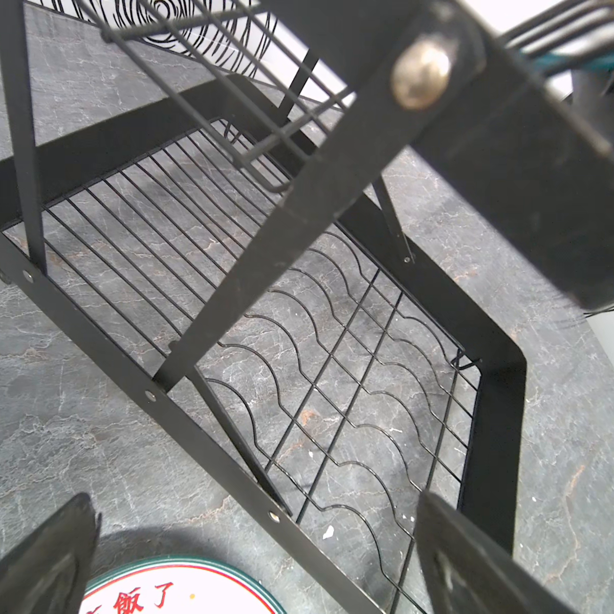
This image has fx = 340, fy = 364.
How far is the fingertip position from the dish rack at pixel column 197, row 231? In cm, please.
27.0 centimetres.
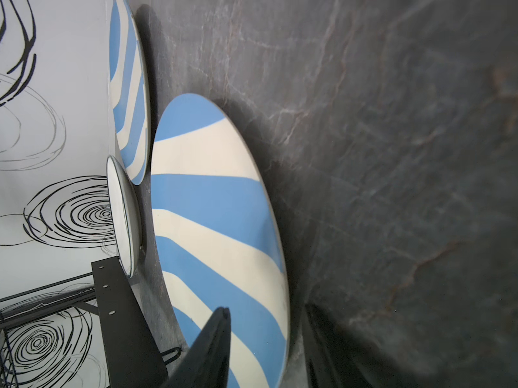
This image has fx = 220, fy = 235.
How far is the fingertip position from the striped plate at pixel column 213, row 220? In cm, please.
6.6 centimetres.
